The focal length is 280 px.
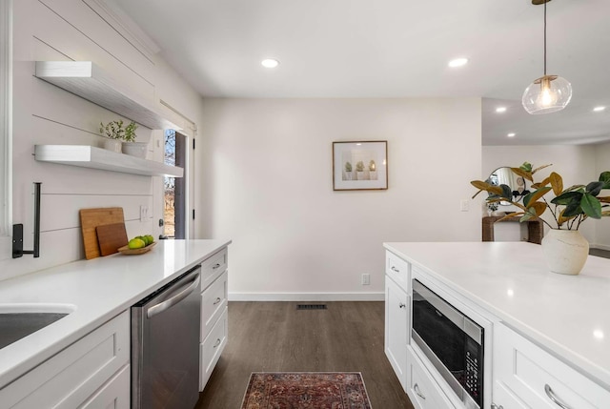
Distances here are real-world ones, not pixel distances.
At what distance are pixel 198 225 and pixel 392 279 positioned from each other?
232 centimetres

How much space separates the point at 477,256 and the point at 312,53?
1968 millimetres

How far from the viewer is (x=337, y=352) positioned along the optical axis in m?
2.26

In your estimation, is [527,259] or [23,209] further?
[527,259]

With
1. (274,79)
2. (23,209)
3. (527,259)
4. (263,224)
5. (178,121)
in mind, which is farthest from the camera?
(263,224)

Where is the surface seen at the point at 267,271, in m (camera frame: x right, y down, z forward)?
(-0.45, 0.81, 3.37)

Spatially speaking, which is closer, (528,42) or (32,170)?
(32,170)

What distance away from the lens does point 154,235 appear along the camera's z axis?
234 centimetres

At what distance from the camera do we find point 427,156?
338 centimetres

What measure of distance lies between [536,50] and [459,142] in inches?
47.5

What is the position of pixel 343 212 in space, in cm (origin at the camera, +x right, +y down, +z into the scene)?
(47, 9, 337)

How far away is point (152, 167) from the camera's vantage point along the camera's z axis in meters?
1.79

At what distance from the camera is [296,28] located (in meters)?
1.99

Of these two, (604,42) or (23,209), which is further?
(604,42)

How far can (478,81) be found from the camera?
289 centimetres

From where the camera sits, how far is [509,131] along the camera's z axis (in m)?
5.04

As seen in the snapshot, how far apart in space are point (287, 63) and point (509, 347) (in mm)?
2506

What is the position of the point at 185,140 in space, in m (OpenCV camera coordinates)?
(-1.31, -0.70, 3.06)

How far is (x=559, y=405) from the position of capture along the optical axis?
0.66 metres

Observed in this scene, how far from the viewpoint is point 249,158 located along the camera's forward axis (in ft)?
11.0

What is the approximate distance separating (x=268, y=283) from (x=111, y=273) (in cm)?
223

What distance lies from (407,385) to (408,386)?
14 millimetres

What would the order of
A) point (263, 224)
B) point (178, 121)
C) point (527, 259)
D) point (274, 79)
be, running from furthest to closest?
point (263, 224)
point (274, 79)
point (178, 121)
point (527, 259)
